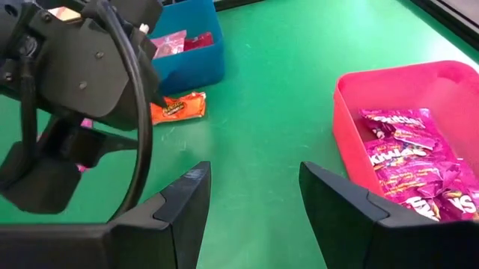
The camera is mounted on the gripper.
The left/right gap between the gripper fingers and the pink bin at 436,86 measures 19.4 centimeters to the right.
In the plane normal to the approach direction, the tool must move to align with the dark blue bin at 190,69 by 7.2 centimeters to the left and 2.2 centimeters up.
The orange packet at 187,107 lies roughly 21.6 centimeters from the fingertips.
The fingertips would draw even with the dark blue bin at 190,69 after a forward move of 22.8 centimeters.
As shown by the wrist cam, the gripper reaches the pink bin at 436,86 in aim by moving up.
Looking down the gripper's axis, the fingertips are behind the pink bin at 436,86 by 15.4 centimeters.
